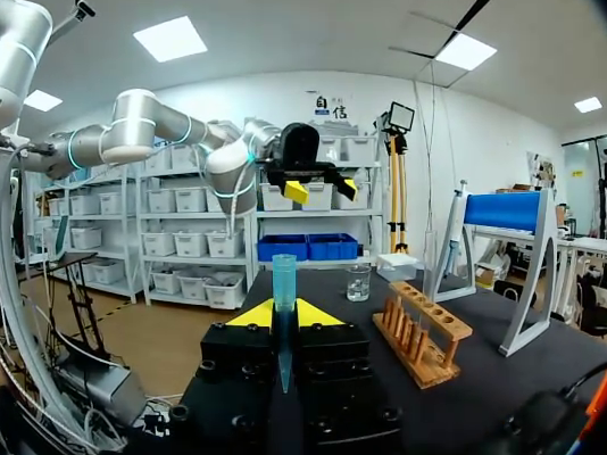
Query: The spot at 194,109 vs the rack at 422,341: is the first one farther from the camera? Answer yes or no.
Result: yes
